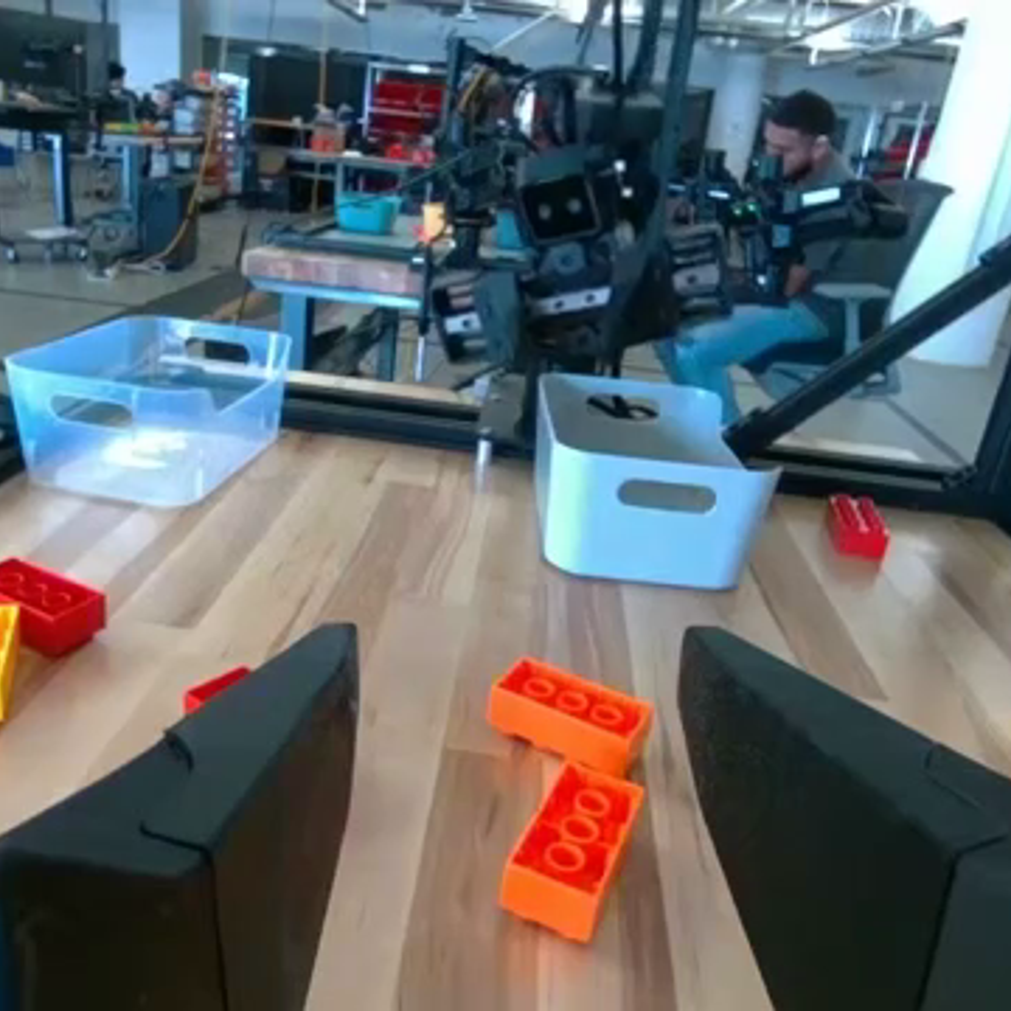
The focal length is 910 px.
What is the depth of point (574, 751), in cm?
38.1
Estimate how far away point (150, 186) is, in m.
4.111
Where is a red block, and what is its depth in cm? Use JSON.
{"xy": [63, 605], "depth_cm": 42.6}
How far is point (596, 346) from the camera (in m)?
0.590
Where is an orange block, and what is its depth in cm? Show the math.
Position in the image: (563, 866)
Edge pixels: (525, 831), (616, 867)
Span in pixels = sqrt((616 - 525)^2 + (867 - 831)^2) = 98 px
Real span: about 3.3 cm
Depth = focal length * real span / span in pixels = 910 * 3.3 / 98 = 30.6 cm
